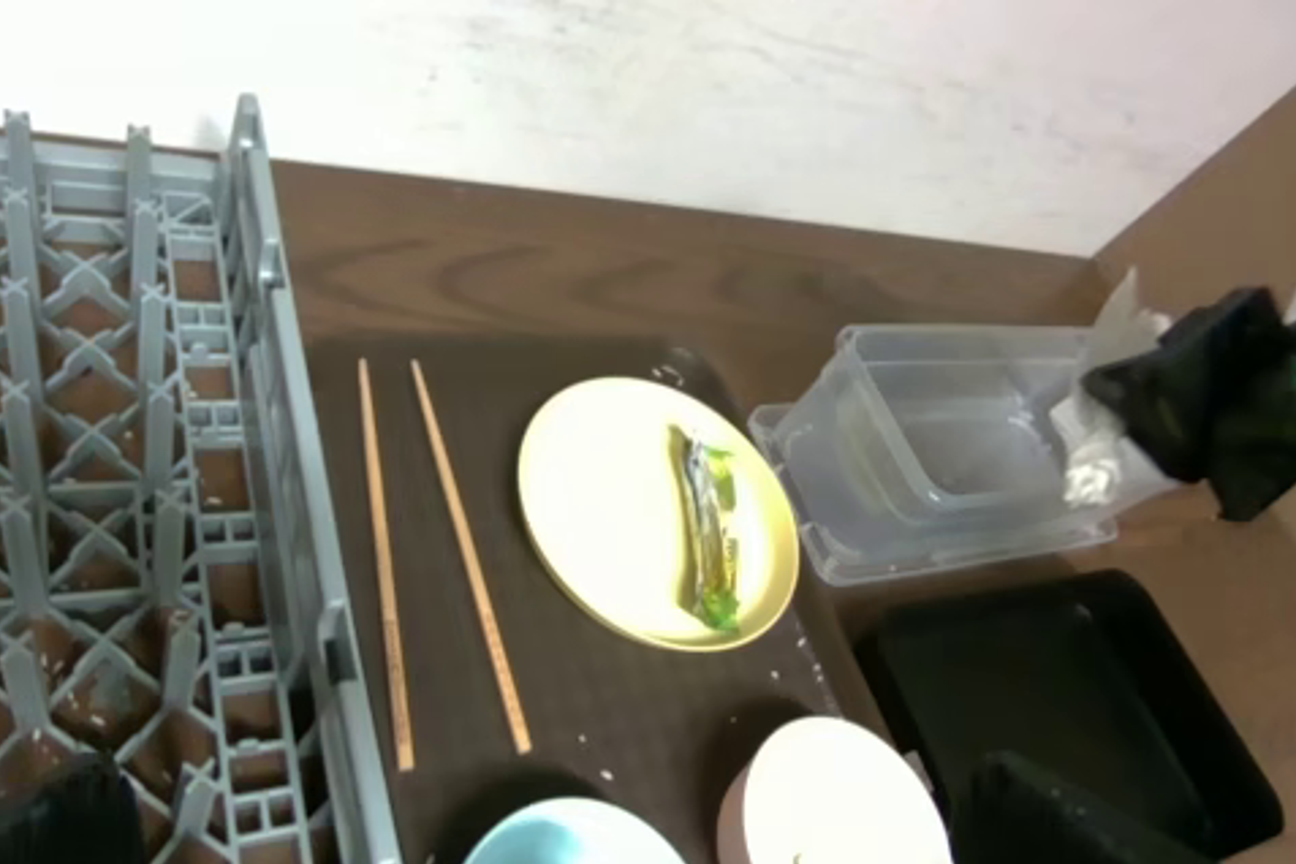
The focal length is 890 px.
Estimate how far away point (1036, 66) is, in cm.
71.1
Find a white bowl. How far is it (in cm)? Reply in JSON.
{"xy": [830, 789], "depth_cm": 46.0}
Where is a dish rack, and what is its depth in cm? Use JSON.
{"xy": [1, 561], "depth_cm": 37.8}
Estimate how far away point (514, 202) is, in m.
0.659
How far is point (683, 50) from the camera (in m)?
0.605
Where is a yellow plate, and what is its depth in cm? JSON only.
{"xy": [599, 484], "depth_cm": 53.5}
